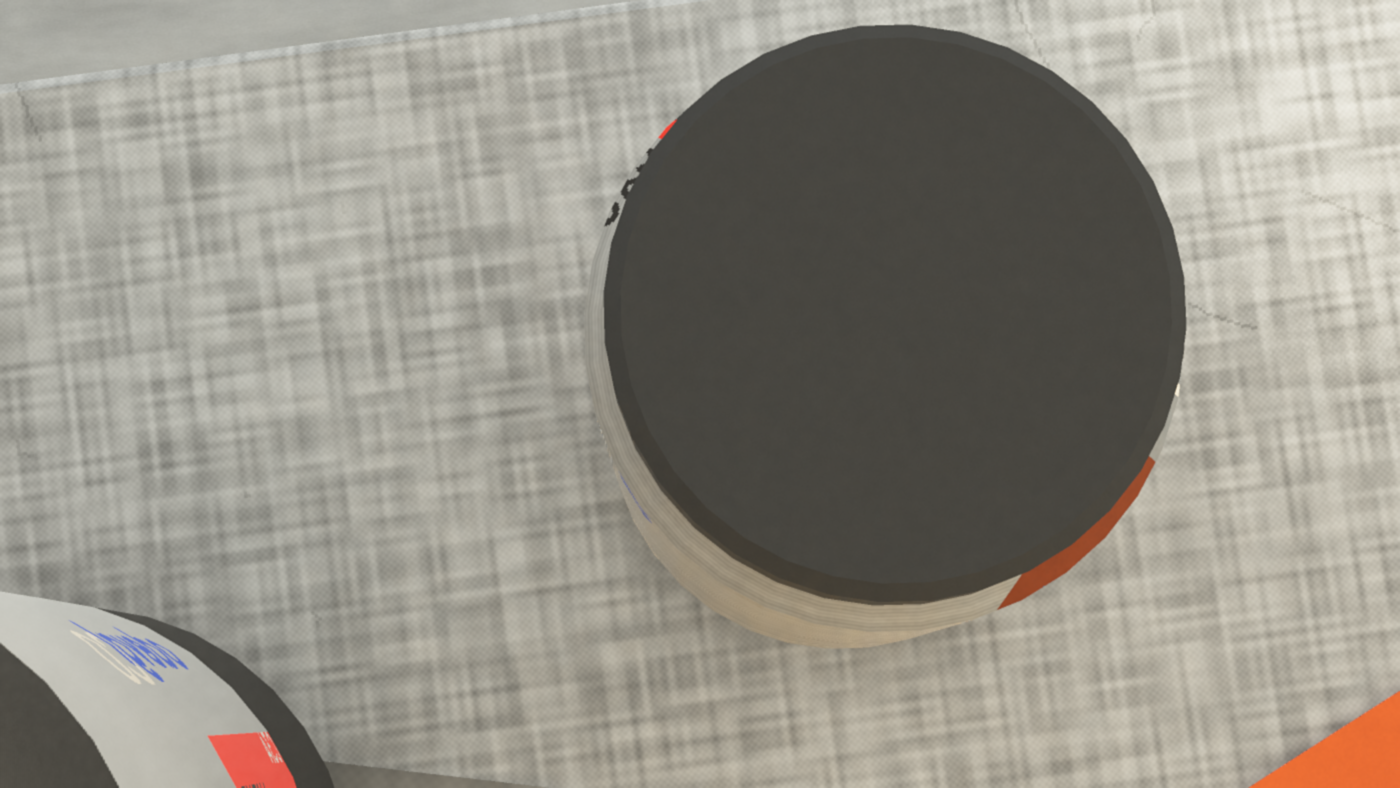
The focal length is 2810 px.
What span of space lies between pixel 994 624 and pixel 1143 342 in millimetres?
131

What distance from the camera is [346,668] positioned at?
439mm

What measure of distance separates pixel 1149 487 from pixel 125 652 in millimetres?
171

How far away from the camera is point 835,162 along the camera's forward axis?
0.32 m

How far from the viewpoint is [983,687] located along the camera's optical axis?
1.439ft

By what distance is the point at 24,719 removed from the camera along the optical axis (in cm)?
26.2

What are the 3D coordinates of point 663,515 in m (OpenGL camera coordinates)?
(-0.004, -0.014, -0.332)

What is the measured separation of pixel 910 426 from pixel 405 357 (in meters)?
0.15

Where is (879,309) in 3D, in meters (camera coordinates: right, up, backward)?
(0.020, 0.009, -0.316)

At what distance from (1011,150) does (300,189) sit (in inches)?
6.41

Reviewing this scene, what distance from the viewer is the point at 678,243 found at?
317 mm

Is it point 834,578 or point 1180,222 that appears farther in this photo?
point 1180,222

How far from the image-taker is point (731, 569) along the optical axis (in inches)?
13.02

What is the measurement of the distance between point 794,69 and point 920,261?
0.086ft

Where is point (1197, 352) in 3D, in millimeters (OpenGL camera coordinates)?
(79, 7, -445)

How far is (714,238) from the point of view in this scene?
31.7 centimetres

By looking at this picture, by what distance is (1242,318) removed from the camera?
0.45 meters

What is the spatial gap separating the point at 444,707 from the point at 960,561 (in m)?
0.15

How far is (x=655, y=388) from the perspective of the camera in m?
0.32

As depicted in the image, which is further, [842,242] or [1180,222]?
[1180,222]
